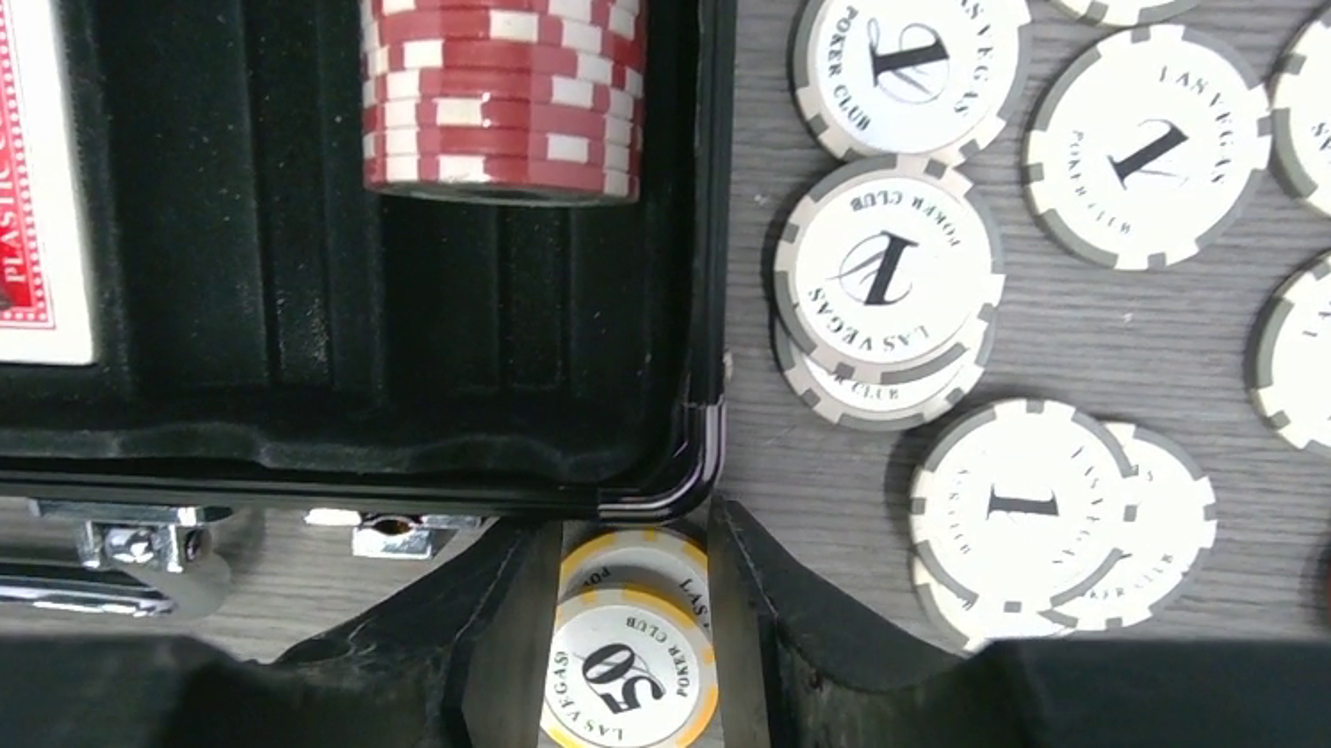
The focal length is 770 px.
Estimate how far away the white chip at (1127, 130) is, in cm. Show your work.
Real span ≈ 3.9 cm
Edges: (1061, 76), (1235, 218)
Apparent span = √((1235 − 1061)² + (218 − 76)²) = 225 px
Distance from the camera = focal length × real span / apparent span = 770 × 3.9 / 225 = 13.3 cm
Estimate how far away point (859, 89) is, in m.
0.13
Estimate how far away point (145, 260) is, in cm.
12.7
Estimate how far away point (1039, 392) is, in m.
0.14
